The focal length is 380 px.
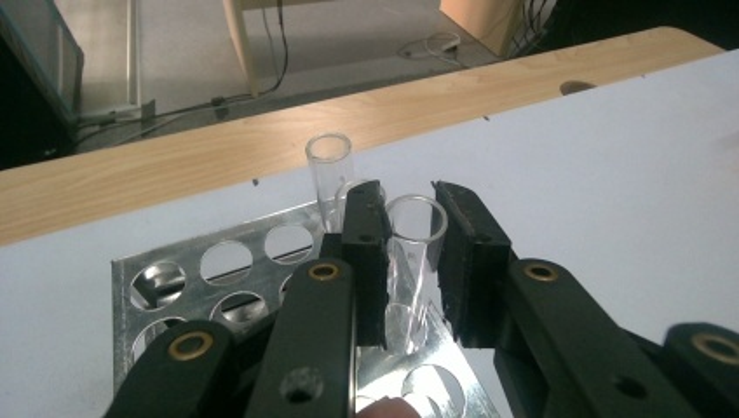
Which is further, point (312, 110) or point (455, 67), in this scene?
point (455, 67)

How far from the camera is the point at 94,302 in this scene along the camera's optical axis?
20.5 cm

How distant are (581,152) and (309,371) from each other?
31.8 centimetres

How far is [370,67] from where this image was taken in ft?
5.557

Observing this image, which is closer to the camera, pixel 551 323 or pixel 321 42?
pixel 551 323

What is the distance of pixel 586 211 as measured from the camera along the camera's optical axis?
0.863 ft

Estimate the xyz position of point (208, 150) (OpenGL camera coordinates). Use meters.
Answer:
(-0.136, 0.049, -0.319)

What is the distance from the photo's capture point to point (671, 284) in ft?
0.745

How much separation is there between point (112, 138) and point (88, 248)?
4.384 feet

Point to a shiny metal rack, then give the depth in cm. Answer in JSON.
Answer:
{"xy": [175, 283], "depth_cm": 13.3}

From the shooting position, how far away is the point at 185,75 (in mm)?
1631

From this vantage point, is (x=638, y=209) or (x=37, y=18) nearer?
(x=638, y=209)

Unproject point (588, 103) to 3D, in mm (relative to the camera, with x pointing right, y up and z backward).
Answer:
(205, 99, -352)

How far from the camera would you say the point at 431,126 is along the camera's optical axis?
0.351 meters

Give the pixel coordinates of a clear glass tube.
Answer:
(413, 253)

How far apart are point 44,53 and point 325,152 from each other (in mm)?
1531

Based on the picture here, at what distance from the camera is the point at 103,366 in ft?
0.601

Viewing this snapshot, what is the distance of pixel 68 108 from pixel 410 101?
138.8 centimetres

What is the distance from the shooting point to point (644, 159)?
0.302 m
